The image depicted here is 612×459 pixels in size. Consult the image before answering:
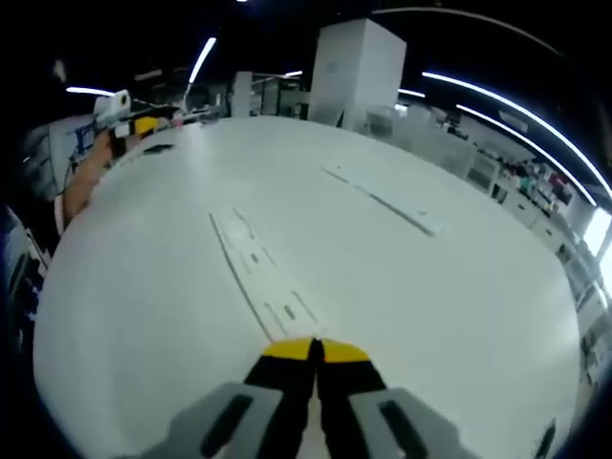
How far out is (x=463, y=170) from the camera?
2.129ft

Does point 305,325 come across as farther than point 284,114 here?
No

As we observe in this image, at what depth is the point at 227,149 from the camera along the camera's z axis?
0.467m

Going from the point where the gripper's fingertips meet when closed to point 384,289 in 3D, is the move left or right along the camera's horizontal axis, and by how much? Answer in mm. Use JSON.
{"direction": "right", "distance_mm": 51}

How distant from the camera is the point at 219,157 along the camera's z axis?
0.411 m

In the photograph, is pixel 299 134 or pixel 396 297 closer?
pixel 396 297

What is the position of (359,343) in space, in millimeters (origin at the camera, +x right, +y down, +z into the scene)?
(31, 67, 123)

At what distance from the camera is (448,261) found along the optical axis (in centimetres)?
20.3

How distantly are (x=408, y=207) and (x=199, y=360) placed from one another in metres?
0.328

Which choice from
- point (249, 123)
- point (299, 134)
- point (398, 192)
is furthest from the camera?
point (249, 123)

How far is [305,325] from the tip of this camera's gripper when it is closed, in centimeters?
1.7

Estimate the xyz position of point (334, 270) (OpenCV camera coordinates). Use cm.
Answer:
(1.9, 2.2, 17.5)

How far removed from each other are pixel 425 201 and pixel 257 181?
305 mm

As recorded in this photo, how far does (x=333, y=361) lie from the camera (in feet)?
0.272

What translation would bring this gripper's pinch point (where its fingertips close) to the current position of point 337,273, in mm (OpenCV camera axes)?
(10, -31, 45)

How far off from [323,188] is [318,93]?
338.3cm

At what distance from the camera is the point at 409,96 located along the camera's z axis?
4.225 meters

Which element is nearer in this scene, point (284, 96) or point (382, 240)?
point (382, 240)

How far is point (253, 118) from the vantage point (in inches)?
53.15

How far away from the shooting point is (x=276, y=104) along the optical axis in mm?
4986

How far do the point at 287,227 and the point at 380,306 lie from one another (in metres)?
0.126

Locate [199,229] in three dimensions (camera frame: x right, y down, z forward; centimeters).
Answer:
(-12.6, -1.7, 19.7)

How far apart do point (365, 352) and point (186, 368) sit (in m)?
0.118

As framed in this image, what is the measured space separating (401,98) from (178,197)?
626.2 centimetres

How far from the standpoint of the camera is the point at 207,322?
0.120 m

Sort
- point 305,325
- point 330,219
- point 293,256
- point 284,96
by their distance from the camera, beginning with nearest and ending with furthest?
1. point 305,325
2. point 293,256
3. point 330,219
4. point 284,96

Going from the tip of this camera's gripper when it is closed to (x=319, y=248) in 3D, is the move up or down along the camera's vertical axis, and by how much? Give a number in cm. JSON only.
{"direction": "up", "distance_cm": 5.2}
